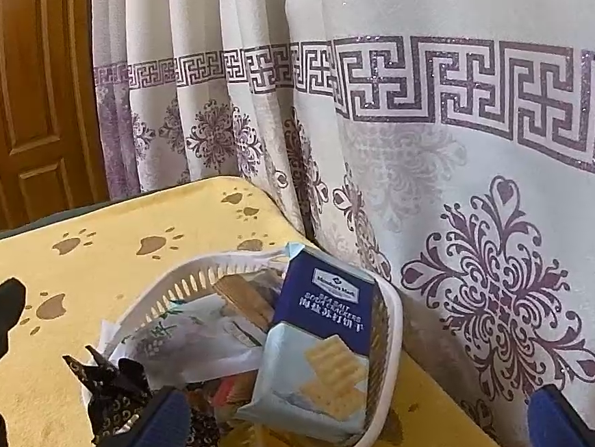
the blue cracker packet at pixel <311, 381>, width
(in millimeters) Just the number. 54
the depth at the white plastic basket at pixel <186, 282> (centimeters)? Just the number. 28.4
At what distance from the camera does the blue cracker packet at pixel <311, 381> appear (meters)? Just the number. 0.191
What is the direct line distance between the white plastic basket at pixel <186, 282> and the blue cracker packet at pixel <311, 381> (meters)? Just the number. 0.144
